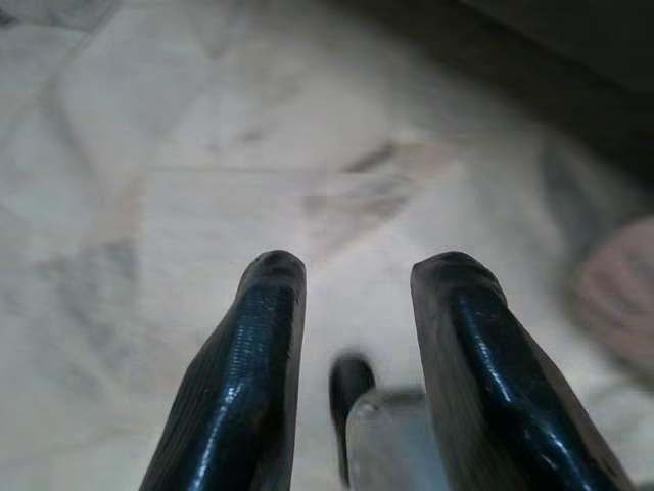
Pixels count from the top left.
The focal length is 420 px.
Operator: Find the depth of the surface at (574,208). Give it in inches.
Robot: From the lens, the surface at (574,208) is about 30.6 in away.
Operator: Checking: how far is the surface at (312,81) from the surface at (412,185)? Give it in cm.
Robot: The surface at (312,81) and the surface at (412,185) sit about 28.4 cm from each other.
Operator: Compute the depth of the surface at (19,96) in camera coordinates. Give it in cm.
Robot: The estimated depth of the surface at (19,96) from the camera is 81.8 cm.
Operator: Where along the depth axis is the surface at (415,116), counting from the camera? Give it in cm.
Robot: The range from the camera to the surface at (415,116) is 79.1 cm.
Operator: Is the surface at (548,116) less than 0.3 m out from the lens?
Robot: No
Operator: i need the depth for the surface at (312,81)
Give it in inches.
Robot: Relative to the camera, the surface at (312,81) sits at a depth of 31.6 in.
